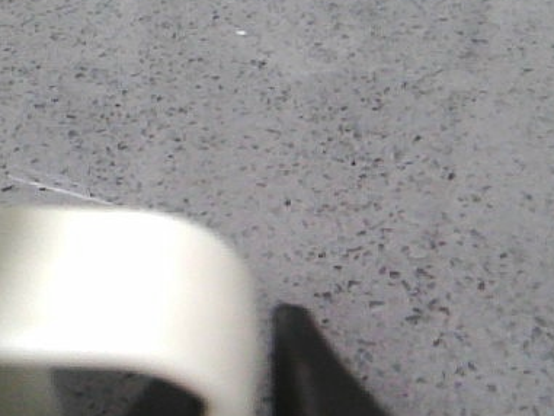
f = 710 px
What distance is the spot at pixel (246, 288) from the camera at? -> 8.3 centimeters.
How far away from the viewer does the spot at pixel (436, 111) sit? -> 23.0 centimeters.
distance from camera to the spot at pixel (39, 105)? -> 22.8 centimeters.
what's the real distance the spot at pixel (98, 370) to the spot at pixel (333, 282) -> 5.9 centimeters.
how far the spot at pixel (436, 111) from the spot at pixel (39, 105) -> 12.8 centimeters.
